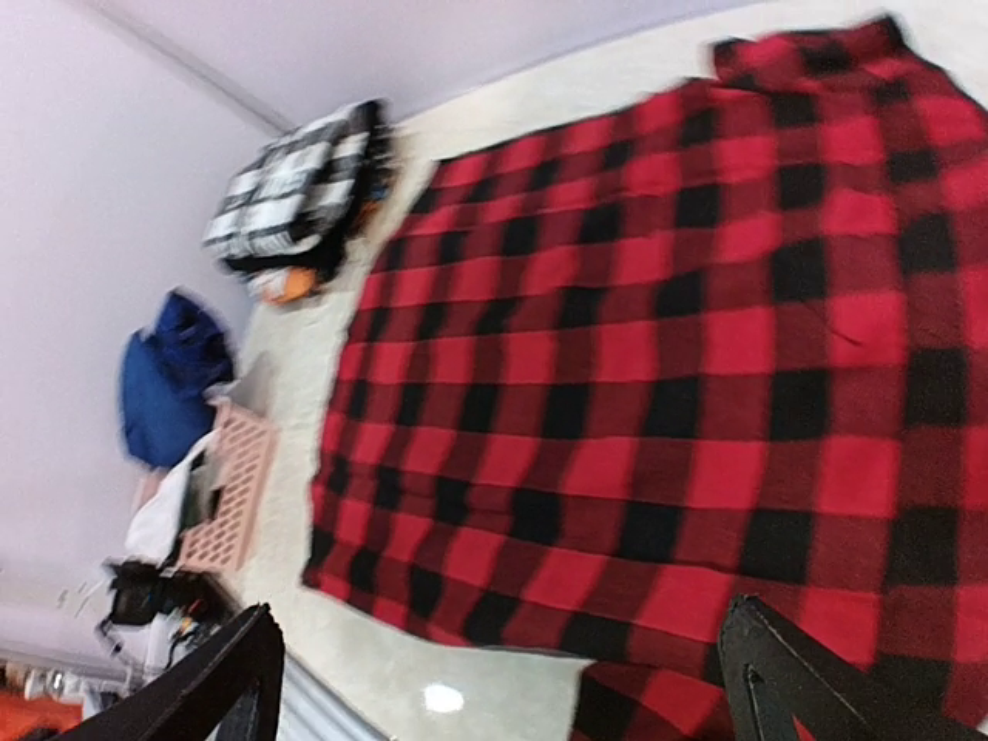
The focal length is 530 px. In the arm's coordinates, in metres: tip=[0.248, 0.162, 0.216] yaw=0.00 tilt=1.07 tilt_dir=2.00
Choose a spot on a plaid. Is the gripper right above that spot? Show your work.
Plaid: pixel (664, 363)
Spot straight below the gripper: (736, 609)
Error right in the image ≈ -0.023 m
Error up in the image ≈ 0.154 m
Image right, in the arm's axes = (cos(yaw), sin(yaw)) = (cos(0.00), sin(0.00)) = (1.000, 0.000)
Image up, in the arm's axes = (-sin(yaw), cos(yaw)) = (0.000, 1.000)
Move = error right · image right + error up · image up = -0.023 · (1.000, 0.000) + 0.154 · (0.000, 1.000) = (-0.023, 0.154) m
Target = tip + move = (0.248, 0.162) + (-0.023, 0.154) = (0.225, 0.316) m
Distance to move = √((-0.023)² + 0.154²) = 0.156 m
Lined up (within 0.02 m)? 0.156 ≥ 0.02, so no
